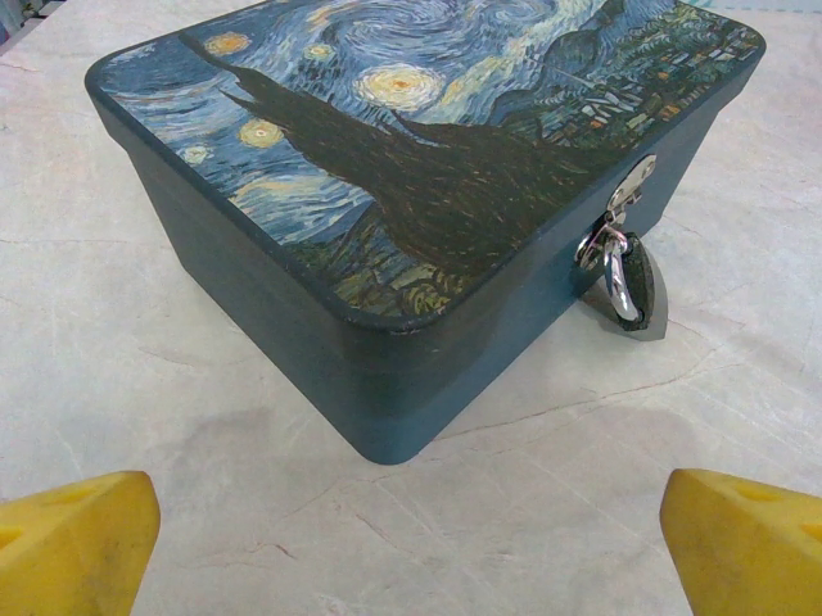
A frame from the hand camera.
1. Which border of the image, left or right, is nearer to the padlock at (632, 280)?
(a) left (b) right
b
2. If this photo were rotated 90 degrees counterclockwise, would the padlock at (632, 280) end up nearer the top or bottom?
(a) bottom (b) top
b
